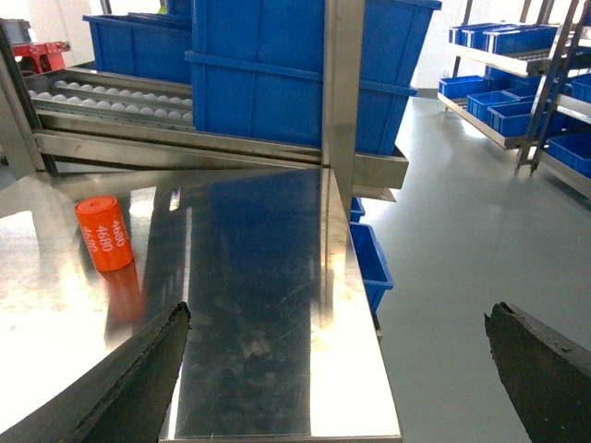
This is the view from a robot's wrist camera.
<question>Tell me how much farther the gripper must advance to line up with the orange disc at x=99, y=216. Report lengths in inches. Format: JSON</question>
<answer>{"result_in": 11.5}</answer>
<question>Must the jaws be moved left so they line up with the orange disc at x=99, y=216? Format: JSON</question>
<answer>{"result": true}</answer>
